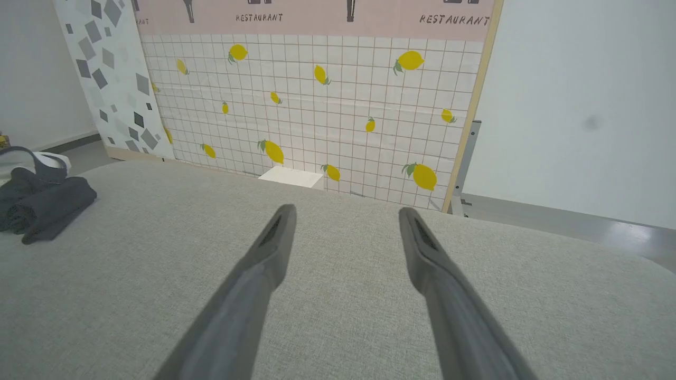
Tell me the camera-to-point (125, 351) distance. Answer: 8.3in
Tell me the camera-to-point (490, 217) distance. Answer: 40.3in
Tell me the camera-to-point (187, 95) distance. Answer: 41.7in
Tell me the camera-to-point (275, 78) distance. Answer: 35.5in
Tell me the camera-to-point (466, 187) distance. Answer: 41.0in
